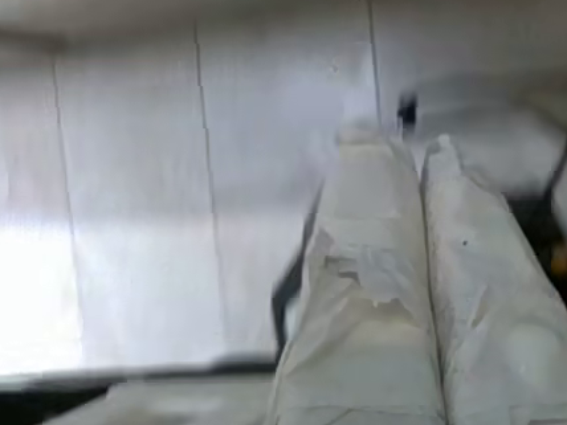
What is the depth value of point x=464, y=72?
1.30 m
What is the true 3D distance from point x=464, y=72 to point x=441, y=27?
0.08 m
Given 0.94 m, is point x=371, y=68 nearer the camera than that?
No
